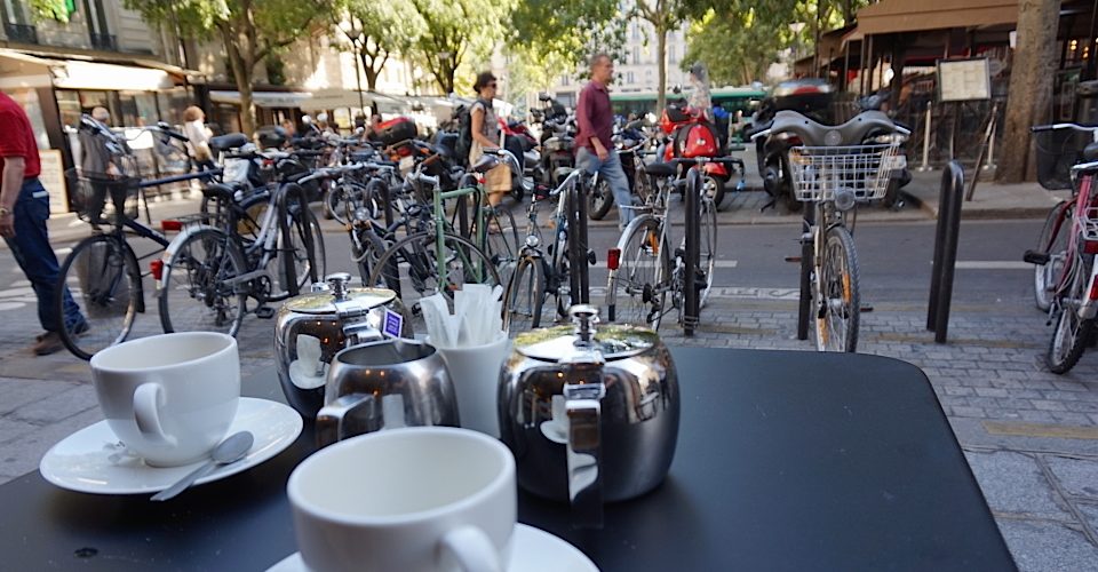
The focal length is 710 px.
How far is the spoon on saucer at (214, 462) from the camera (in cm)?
100.2
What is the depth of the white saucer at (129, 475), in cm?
102.7
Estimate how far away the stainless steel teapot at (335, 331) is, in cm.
117.8
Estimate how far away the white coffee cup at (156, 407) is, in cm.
95.1
